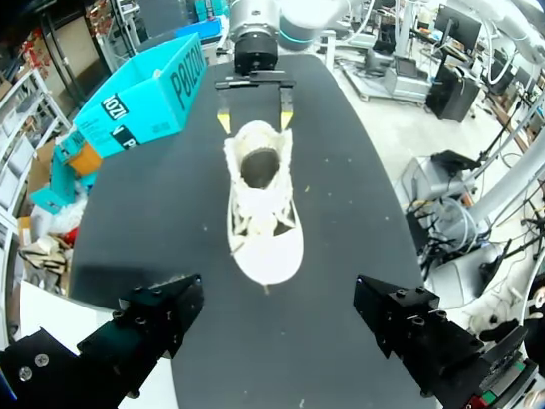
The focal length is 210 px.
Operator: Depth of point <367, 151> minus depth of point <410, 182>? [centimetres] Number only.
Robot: -57.5
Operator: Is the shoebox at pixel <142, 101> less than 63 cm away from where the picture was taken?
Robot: Yes
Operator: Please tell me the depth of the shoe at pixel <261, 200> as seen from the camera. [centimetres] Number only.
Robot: 23.6
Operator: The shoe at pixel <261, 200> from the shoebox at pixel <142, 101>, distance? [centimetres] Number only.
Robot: 35.1
